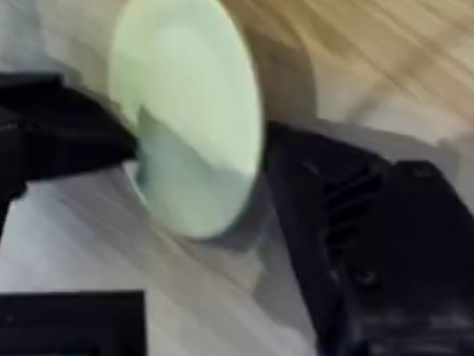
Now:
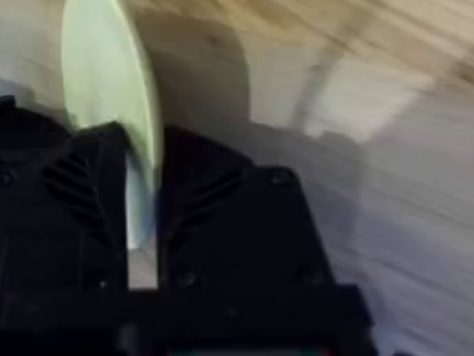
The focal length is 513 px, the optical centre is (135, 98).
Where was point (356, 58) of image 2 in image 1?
[410, 98]
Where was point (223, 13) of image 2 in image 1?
[290, 34]
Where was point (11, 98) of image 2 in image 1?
[58, 78]
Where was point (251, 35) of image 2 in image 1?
[311, 59]
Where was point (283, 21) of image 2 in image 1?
[345, 51]
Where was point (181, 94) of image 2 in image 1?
hidden
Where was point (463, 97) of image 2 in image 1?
out of view
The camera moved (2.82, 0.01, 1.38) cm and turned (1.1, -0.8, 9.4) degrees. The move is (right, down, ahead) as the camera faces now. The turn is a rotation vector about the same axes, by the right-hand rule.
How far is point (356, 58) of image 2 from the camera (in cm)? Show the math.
Match in image 1: (410, 98)
Lens distortion: small
Without the rotation = (410, 98) rotated by (-1.1, 0.8, -9.4) degrees = (416, 62)
Shift in x = 416 - 356 = 60 px
Pixels from centre = 416 - 135 = 281 px
Depth = (focal length × move right - pixels from centre × move ahead) / shift = (513 × 2.82 - 281 × 1.38) / 60 = (1446.66 - 387.78) / 60 = 1058.88 / 60 = 17.6 cm
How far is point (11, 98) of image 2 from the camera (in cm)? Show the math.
Match in image 1: (58, 78)
Lens distortion: small
Without the rotation = (58, 78) rotated by (-1.1, 0.8, -9.4) degrees = (64, 100)
Shift in x = 64 - 11 = 53 px
Pixels from centre = 64 - 135 = -71 px
Depth = (focal length × move right - pixels from centre × move ahead) / shift = (513 × 2.82 - (-71) × 1.38) / 53 = (1446.66 - (-97.98)) / 53 = 1544.64 / 53 = 29.1 cm
